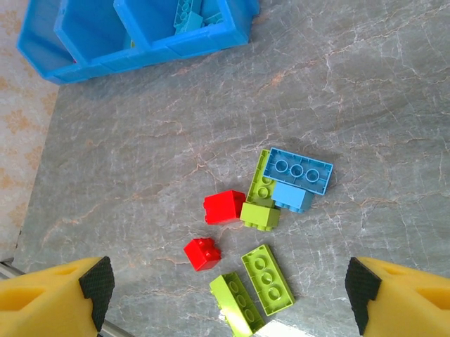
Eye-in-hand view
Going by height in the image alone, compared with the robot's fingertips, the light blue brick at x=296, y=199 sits higher.
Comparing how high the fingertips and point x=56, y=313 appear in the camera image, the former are higher.
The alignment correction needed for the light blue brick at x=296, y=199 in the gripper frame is 6.6 cm right and 7.4 cm down.
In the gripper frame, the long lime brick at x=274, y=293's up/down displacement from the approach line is 16.8 cm down.
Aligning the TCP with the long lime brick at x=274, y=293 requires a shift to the right.
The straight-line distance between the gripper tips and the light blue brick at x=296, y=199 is 18.6 cm.
